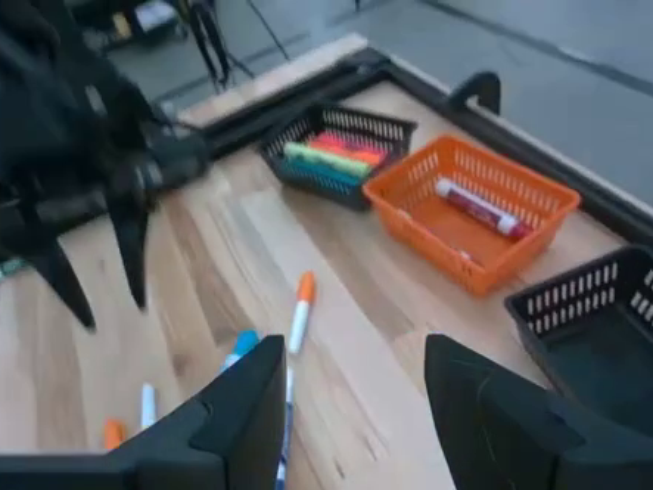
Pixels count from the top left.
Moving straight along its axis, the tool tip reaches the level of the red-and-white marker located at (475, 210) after 13.8 inches.
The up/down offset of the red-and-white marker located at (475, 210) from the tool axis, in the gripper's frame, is 2.1 inches down.
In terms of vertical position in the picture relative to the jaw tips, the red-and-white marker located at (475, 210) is further up.
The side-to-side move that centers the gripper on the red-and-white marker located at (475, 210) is 5.8 inches right.
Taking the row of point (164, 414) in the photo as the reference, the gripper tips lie above it.
